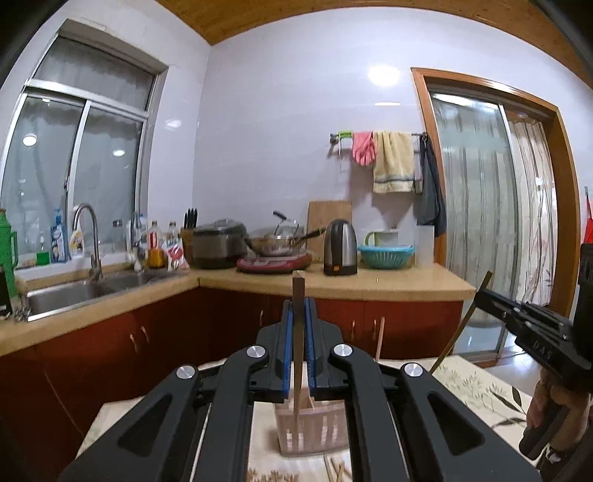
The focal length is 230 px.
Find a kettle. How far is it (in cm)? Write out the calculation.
Location: (340, 251)
Edges: (324, 247), (357, 247)
Size in the image = 357 - 324 = 33 px
Actual size ~ 14.1 cm
Depth = focal length * actual size / size in the image = 230 * 14.1 / 33 = 98.3 cm
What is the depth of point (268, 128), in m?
1.395
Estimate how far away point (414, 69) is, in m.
1.009
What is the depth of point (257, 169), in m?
1.449
